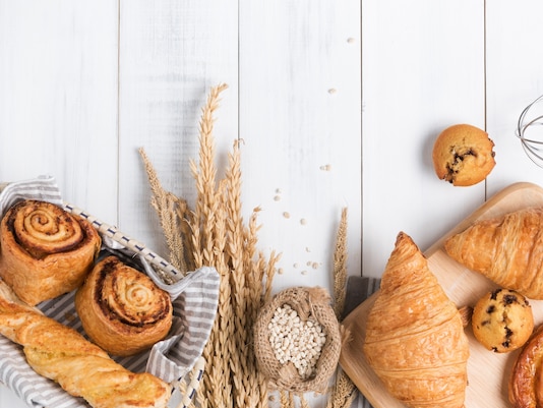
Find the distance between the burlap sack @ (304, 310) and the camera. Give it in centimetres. 77.0 cm or so.
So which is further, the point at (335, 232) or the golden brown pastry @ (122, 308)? It would be the point at (335, 232).
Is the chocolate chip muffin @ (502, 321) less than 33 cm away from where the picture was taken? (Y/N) N
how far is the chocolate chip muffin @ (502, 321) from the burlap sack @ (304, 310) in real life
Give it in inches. The distance is about 6.1 in.
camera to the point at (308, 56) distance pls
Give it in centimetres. About 83.1 cm from the camera.
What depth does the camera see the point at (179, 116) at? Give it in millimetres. Somewhere near 829 mm.
